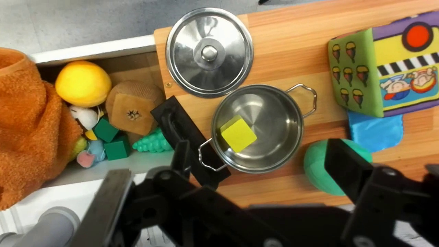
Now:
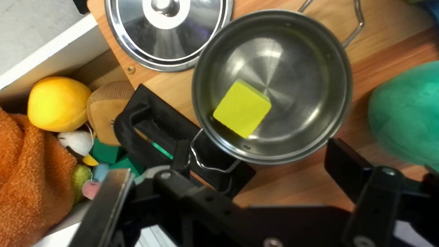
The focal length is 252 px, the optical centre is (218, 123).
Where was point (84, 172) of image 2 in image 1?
[84, 143]
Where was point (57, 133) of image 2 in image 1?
[70, 105]
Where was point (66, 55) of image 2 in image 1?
[113, 53]
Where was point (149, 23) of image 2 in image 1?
[194, 61]
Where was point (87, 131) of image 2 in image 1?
[96, 111]
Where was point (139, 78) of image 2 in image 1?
[173, 92]
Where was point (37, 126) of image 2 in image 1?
[62, 96]
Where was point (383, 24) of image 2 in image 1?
[324, 110]
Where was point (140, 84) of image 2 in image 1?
[173, 96]
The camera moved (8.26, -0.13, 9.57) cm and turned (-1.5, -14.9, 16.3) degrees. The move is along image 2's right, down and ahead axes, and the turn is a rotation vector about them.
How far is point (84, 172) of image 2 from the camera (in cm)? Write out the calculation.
Match in image 1: (84, 143)
Lens distortion: small
With the camera's turn undone = (84, 143) rotated by (1.5, 14.9, -16.3) degrees = (168, 160)
Disparity in x = 168 - 84 = 84 px
Pixels from centre = 168 - 218 = -50 px
Depth = (focal length * move right - pixels from centre * move ahead) / disparity = (252 * 8.26 - (-50) * 9.57) / 84 = (2081.52 - (-478.5)) / 84 = 2560.02 / 84 = 30.5 cm
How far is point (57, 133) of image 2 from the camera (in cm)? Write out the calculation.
Match in image 1: (70, 105)
Lens distortion: small
With the camera's turn undone = (70, 105) rotated by (1.5, 14.9, -16.3) degrees = (147, 130)
Disparity in x = 147 - 57 = 90 px
Pixels from centre = 147 - 218 = -71 px
Depth = (focal length * move right - pixels from centre * move ahead) / disparity = (252 * 8.26 - (-71) * 9.57) / 90 = (2081.52 - (-679.47)) / 90 = 2760.99 / 90 = 30.7 cm
